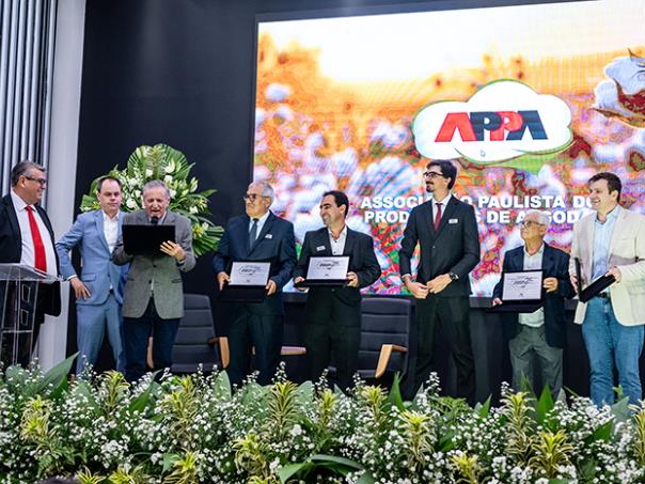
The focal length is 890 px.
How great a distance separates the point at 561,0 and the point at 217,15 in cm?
282

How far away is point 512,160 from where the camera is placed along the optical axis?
659 centimetres

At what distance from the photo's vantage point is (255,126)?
7.17m

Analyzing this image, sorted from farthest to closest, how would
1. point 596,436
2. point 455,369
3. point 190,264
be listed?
point 455,369
point 190,264
point 596,436

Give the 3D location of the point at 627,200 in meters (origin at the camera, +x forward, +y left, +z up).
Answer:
(6.31, -2.15, 0.29)

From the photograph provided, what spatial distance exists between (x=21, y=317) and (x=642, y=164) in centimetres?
437

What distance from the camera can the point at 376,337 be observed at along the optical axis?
617 centimetres

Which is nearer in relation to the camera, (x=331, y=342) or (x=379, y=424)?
(x=379, y=424)

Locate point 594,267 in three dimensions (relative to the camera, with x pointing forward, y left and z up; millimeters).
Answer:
(5256, -1601, -151)

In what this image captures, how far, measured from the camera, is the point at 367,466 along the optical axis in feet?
6.64

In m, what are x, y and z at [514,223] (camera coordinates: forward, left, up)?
(6.52, -1.40, 0.13)

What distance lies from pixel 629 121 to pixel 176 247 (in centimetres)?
342

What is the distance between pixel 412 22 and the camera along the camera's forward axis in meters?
6.97

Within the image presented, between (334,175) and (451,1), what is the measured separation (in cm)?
162

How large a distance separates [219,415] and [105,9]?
6367mm

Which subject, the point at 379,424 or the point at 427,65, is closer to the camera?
the point at 379,424

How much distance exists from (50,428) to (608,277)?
3.58 meters

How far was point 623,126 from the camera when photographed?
6369 millimetres

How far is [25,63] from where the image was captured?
23.9ft

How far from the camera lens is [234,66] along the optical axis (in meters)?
7.45

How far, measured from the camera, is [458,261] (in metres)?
5.44

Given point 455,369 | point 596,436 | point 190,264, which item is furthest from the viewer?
point 455,369

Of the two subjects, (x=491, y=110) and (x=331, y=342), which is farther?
(x=491, y=110)
